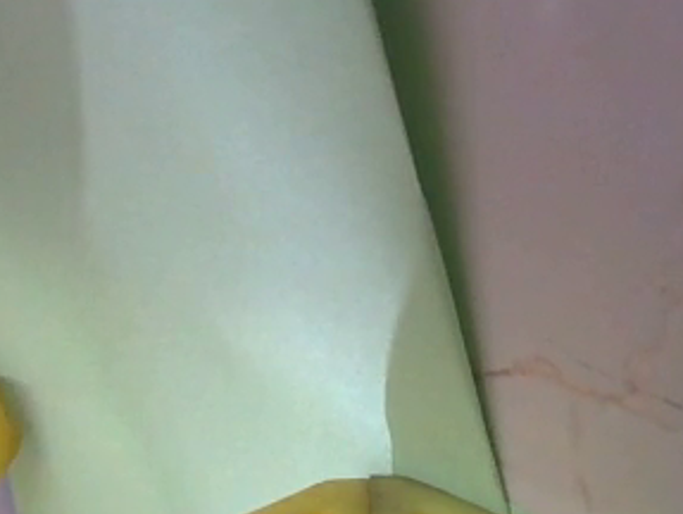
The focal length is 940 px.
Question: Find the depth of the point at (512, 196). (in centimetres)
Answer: From the viewpoint of this photo, the point at (512, 196) is 6.7 centimetres away.

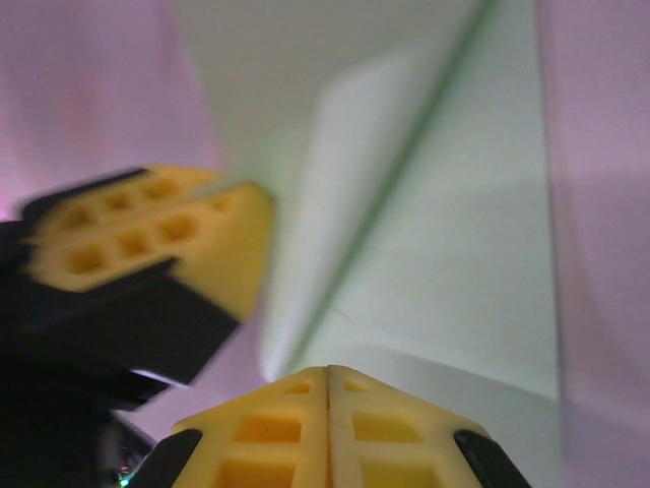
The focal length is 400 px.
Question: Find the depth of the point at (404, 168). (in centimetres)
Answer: From the viewpoint of this photo, the point at (404, 168) is 9.7 centimetres away.

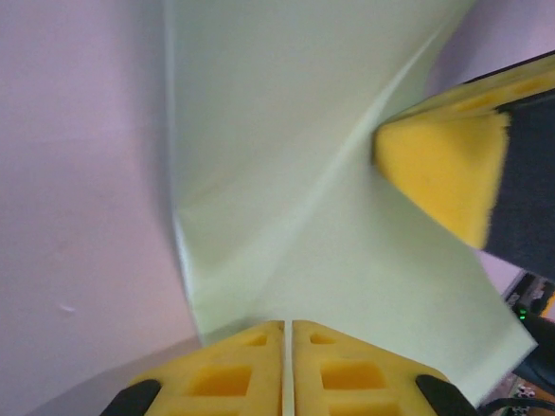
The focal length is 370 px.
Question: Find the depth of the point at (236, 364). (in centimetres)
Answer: From the viewpoint of this photo, the point at (236, 364) is 7.2 centimetres away.

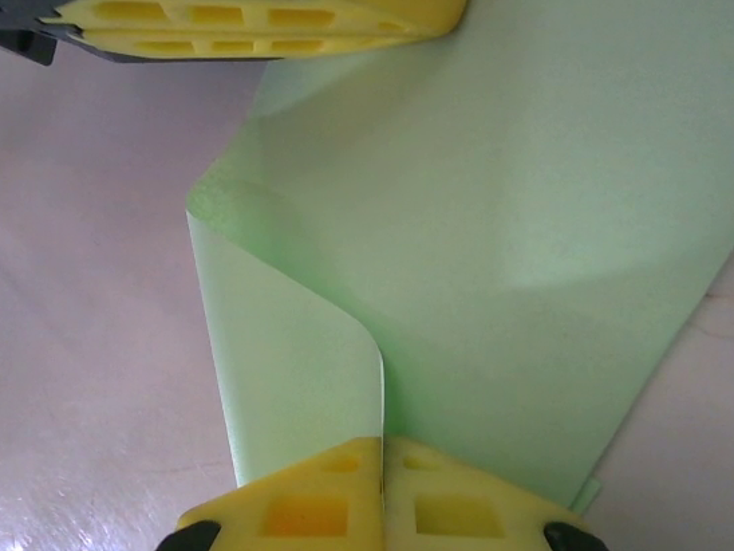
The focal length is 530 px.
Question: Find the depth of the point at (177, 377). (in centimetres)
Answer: From the viewpoint of this photo, the point at (177, 377) is 13.2 centimetres away.

